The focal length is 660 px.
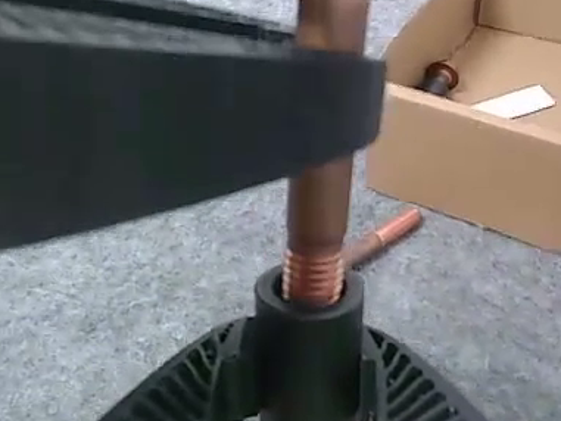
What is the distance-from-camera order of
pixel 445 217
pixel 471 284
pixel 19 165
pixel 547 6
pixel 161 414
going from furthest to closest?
1. pixel 547 6
2. pixel 445 217
3. pixel 471 284
4. pixel 161 414
5. pixel 19 165

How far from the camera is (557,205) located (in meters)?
0.300

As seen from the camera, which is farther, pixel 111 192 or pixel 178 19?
pixel 178 19

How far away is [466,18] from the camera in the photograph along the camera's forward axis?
434mm

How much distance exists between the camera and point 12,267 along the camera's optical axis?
1.130 ft

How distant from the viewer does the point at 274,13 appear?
497 millimetres

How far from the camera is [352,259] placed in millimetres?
322

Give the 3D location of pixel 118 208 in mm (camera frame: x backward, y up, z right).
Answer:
(-74, 0, -17)

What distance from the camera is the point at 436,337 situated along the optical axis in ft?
0.970

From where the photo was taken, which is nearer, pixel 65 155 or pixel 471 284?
pixel 65 155

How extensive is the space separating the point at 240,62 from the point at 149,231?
281 millimetres

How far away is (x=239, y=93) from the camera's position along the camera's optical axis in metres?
0.083

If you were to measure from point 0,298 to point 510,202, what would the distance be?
0.249 meters

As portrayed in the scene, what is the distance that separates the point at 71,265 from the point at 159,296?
5.1 cm

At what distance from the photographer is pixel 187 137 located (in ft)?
0.258

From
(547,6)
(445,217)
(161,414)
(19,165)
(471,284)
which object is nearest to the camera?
(19,165)

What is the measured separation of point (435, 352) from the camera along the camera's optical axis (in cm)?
29.1

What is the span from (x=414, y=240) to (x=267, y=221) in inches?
3.07

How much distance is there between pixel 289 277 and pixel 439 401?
0.033m

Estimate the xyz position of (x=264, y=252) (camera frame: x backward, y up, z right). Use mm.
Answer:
(-338, -21, -8)

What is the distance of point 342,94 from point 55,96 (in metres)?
0.045

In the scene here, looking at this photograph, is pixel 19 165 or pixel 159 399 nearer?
pixel 19 165

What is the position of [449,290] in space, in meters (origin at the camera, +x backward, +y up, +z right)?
(-0.313, -0.039, 0.081)
